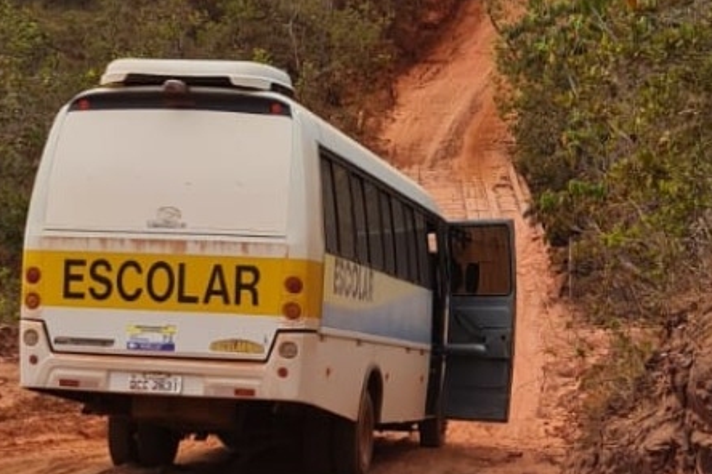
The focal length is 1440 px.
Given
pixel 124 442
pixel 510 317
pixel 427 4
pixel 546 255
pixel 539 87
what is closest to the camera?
pixel 124 442

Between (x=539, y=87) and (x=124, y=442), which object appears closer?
(x=124, y=442)

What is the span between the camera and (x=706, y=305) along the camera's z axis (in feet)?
32.1

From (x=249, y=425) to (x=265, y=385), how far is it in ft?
4.38

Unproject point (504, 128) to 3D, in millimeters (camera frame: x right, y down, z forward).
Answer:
(3752, -2739, 36516)

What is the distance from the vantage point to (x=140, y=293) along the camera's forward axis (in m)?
10.8

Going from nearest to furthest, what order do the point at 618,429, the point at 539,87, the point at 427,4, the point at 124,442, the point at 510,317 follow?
the point at 618,429
the point at 124,442
the point at 510,317
the point at 539,87
the point at 427,4

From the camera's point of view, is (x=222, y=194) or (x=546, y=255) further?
(x=546, y=255)

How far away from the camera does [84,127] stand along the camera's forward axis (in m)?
11.3

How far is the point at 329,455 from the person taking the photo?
12.5 metres

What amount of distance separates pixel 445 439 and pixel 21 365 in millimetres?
7553

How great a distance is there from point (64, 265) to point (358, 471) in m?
3.37

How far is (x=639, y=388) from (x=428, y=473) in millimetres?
3399

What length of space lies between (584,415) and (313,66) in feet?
75.2

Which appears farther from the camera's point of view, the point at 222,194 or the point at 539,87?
the point at 539,87

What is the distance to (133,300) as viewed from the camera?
10.8 m

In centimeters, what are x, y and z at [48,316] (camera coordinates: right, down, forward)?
(-234, 61, 1095)

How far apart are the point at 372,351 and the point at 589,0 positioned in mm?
5426

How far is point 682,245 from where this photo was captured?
1180 cm

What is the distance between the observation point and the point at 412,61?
41269 millimetres

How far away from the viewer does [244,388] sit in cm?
1067

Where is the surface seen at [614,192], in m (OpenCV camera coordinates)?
(2.24, -0.38, 12.49)

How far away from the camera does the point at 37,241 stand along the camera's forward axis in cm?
1099
